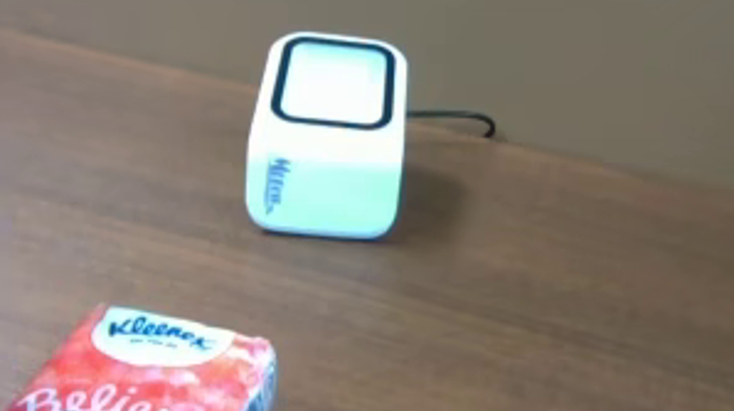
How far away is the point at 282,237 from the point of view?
482 millimetres

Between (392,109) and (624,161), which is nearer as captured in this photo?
(392,109)

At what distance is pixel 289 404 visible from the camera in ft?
1.191

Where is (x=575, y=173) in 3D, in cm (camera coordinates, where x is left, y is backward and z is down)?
(-15.6, -58.5, -2.4)

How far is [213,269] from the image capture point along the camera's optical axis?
1.476 ft

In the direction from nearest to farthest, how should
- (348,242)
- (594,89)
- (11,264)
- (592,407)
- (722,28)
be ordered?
(592,407), (11,264), (348,242), (722,28), (594,89)

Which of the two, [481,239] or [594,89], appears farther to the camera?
[594,89]

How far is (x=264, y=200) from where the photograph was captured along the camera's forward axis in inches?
18.75

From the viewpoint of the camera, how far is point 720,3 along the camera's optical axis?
0.527 m

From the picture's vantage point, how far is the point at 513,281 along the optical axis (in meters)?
0.456

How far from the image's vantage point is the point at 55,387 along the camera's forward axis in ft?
0.675

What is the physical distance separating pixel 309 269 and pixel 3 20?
1.515ft

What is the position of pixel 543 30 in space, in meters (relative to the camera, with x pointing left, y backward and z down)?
(-0.132, -0.582, -0.131)

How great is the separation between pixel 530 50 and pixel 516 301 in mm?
232

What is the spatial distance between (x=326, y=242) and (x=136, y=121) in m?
0.203

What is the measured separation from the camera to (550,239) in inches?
19.71

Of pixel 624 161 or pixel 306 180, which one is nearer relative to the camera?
pixel 306 180

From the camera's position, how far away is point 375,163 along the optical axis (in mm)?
463

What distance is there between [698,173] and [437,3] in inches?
9.44

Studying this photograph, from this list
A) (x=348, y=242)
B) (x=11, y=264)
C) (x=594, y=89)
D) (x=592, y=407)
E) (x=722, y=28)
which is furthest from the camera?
(x=594, y=89)

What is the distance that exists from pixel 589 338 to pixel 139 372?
0.892ft

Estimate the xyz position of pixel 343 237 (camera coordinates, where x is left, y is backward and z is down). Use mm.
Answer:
(12, -486, 19)

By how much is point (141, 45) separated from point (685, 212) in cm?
47.3
